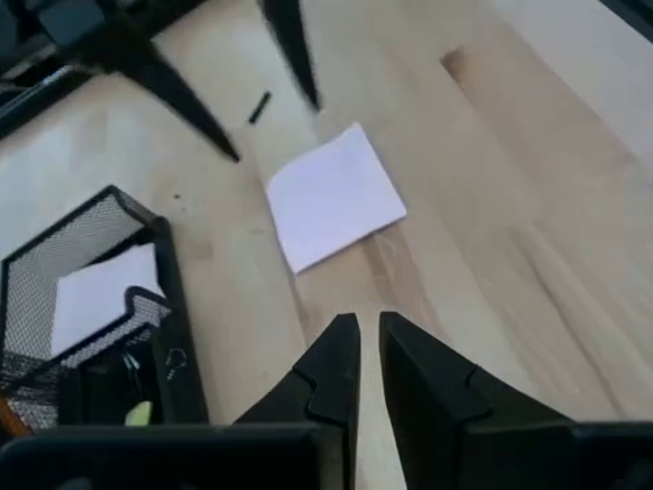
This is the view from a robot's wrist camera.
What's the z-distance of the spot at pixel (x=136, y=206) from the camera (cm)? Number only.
29.4
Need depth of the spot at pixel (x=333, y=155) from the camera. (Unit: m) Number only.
0.282
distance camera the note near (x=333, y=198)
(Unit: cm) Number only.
26.7
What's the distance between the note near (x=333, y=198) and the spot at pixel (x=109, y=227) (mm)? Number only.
160
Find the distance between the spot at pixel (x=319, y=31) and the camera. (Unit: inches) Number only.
13.6
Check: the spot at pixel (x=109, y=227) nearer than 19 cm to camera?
no
